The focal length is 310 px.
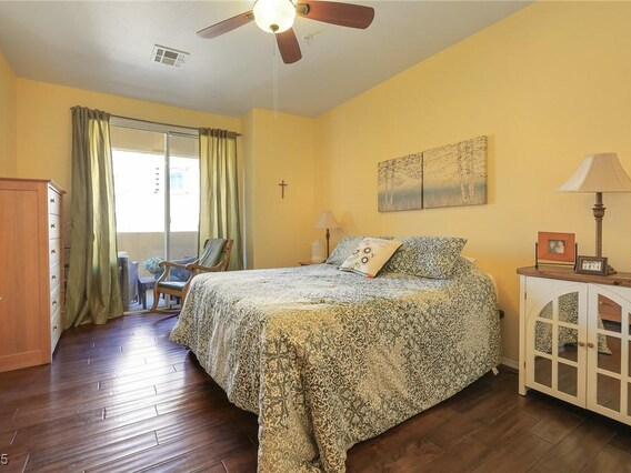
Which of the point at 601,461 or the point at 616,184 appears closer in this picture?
the point at 601,461

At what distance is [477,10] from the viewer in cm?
229

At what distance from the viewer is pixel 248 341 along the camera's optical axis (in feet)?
4.83

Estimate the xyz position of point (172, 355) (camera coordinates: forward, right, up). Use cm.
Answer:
(251, -118, -98)

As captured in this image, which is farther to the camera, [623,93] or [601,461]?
[623,93]

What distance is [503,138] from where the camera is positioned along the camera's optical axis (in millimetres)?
2422

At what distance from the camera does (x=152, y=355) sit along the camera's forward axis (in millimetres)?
2494

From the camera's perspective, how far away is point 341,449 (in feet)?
4.25

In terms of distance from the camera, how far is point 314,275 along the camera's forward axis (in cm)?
249

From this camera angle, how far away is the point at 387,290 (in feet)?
6.31

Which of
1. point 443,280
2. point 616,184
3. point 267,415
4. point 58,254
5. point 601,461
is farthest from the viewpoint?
point 58,254

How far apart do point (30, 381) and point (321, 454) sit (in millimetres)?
2088

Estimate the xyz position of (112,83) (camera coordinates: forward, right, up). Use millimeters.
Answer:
(3236, -2173, 1631)

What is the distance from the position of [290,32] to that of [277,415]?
204 centimetres

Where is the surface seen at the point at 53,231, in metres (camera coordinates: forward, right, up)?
(2.51, -2.20, 0.04)

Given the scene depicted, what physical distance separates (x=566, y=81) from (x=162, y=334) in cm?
380

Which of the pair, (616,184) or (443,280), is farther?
(443,280)

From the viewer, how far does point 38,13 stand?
7.07 ft

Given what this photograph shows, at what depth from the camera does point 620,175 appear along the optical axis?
171 cm

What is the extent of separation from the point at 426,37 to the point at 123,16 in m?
2.32

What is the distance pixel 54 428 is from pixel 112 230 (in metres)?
2.37

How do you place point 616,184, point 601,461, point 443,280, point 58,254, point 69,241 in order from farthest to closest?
point 69,241, point 58,254, point 443,280, point 616,184, point 601,461

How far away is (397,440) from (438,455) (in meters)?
0.19
